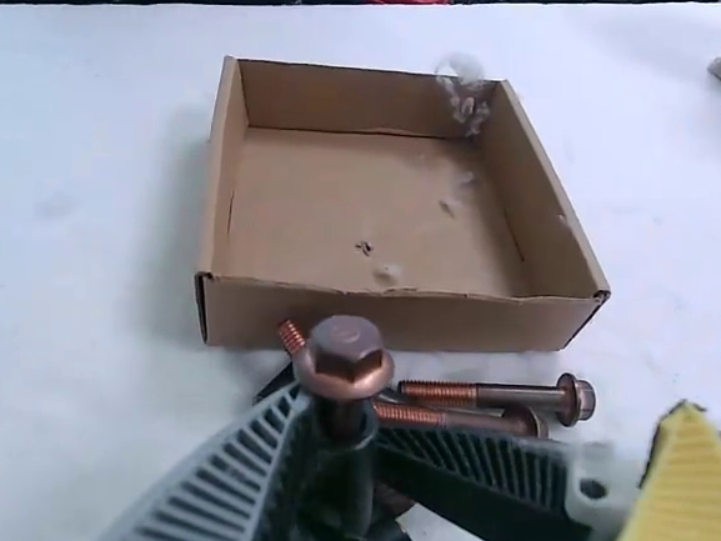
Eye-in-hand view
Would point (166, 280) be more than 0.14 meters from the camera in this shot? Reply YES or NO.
YES
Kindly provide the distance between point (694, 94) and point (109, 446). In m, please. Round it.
0.45 meters
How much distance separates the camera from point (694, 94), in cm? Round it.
42 centimeters
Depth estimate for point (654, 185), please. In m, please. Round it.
0.34 meters
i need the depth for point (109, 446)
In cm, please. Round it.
19 centimeters
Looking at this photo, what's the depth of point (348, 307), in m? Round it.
0.22 meters
